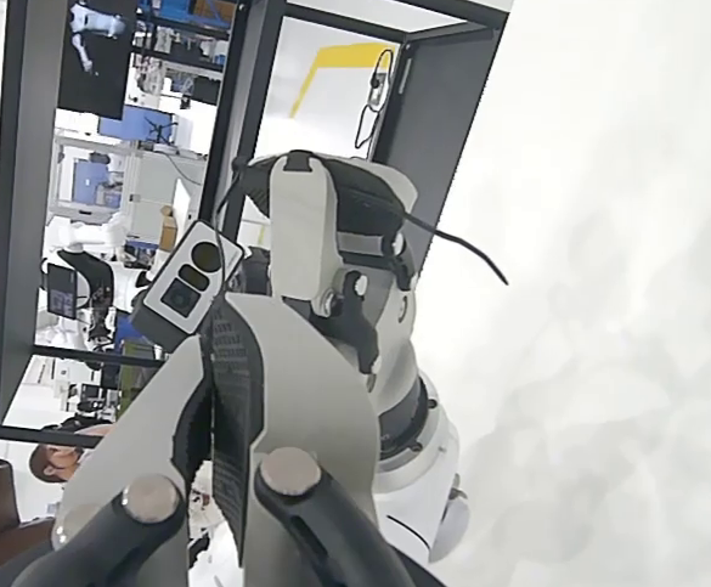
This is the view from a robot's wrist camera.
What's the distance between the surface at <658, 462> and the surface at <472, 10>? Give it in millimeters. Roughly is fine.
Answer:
669
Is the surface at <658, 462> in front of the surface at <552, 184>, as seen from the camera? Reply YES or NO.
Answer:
YES
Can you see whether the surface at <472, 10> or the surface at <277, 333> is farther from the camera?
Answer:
surface at <472, 10>
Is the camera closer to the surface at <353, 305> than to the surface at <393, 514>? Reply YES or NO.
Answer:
YES
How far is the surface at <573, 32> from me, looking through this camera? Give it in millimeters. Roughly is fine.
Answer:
437
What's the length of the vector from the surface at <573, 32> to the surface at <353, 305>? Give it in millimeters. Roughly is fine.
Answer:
325
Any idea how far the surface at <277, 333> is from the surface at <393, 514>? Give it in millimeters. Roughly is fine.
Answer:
261
